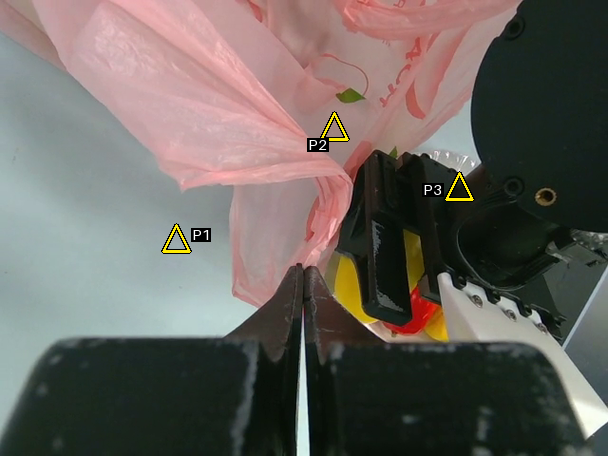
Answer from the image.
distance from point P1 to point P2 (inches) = 5.9
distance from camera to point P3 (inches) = 7.3
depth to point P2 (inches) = 11.6
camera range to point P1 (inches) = 11.2
